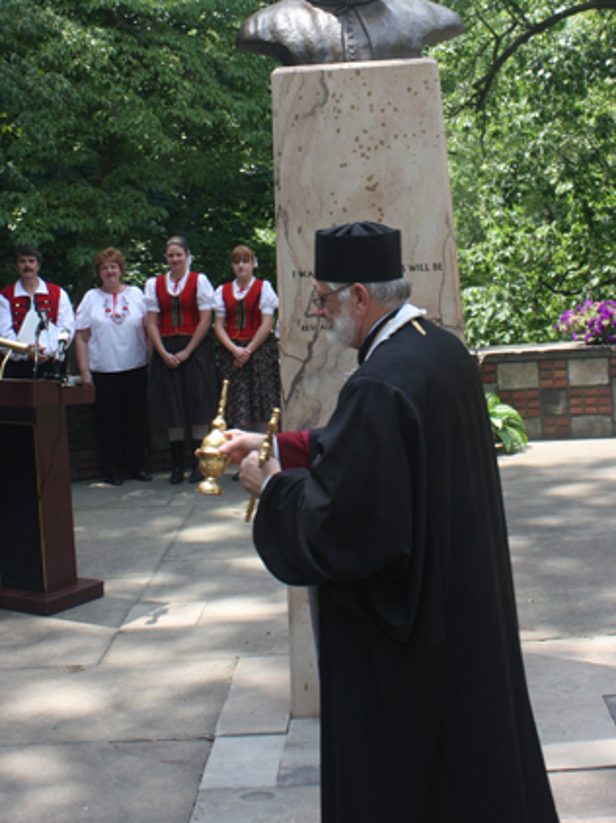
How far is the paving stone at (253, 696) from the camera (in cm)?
438.3
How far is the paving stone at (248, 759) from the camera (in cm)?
384.6
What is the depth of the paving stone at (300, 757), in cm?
388.3
